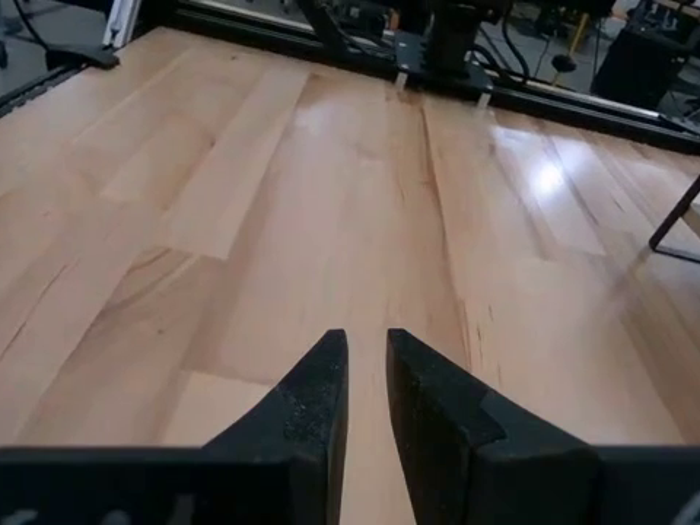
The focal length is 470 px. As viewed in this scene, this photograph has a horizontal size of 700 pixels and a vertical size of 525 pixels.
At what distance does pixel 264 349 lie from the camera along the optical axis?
0.224 m

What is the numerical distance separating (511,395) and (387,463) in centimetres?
8.1

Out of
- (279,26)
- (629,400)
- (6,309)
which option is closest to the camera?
(6,309)

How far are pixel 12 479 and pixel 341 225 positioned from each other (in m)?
0.294

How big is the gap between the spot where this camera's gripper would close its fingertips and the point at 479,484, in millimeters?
54

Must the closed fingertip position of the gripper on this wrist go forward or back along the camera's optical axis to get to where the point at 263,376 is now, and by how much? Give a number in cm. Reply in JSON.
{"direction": "forward", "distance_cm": 10.3}

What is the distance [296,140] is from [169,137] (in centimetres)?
10.5

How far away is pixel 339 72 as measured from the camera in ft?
1.894

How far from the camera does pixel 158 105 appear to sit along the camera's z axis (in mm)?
398

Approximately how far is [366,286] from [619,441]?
0.148m

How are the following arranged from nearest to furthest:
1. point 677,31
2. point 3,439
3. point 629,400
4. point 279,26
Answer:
point 3,439 < point 629,400 < point 279,26 < point 677,31

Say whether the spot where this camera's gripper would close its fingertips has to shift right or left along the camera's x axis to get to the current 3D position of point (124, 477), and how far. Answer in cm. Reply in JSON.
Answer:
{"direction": "left", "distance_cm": 2.1}

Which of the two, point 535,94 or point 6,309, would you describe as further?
point 535,94

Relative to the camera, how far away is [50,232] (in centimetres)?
25.0

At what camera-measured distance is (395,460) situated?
19.6 cm

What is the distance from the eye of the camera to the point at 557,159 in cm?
51.4

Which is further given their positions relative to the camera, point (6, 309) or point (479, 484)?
point (6, 309)

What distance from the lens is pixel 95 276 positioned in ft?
0.766

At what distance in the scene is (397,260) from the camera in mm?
306

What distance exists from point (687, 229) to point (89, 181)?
498 millimetres

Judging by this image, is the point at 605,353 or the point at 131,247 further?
the point at 605,353

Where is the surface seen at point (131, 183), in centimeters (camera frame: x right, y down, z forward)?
(-14.3, -5.2, 30.3)

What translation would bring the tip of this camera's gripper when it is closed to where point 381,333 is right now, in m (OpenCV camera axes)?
(0.011, 0.018, 0.142)

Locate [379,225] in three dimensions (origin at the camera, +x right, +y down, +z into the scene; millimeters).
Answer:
(20, -26, 334)

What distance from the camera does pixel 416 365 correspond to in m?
0.085

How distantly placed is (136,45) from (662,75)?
13.212ft

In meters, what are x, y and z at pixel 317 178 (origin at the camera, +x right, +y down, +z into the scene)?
(-0.026, -0.064, 0.363)
